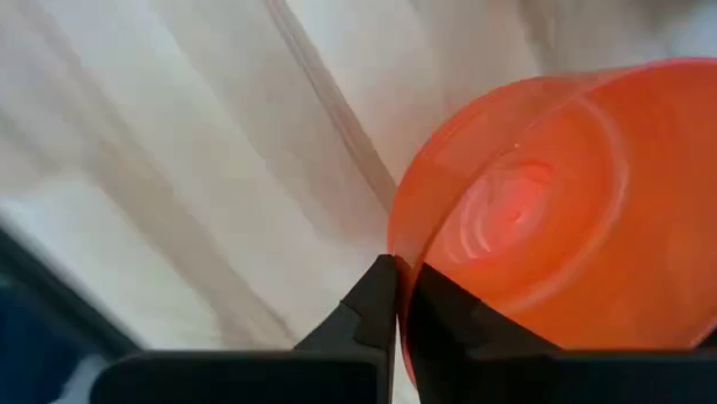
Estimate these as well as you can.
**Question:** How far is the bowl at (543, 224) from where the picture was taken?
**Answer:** Maybe 5.8 inches.

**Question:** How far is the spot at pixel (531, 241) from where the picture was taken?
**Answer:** Maybe 5.8 inches.

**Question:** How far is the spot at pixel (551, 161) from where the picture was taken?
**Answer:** Maybe 5.3 inches.

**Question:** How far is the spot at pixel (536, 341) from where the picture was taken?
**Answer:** Maybe 2.4 inches.

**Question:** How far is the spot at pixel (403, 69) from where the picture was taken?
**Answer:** Maybe 6.3 inches.

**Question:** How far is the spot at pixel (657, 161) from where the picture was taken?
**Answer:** Maybe 5.1 inches.

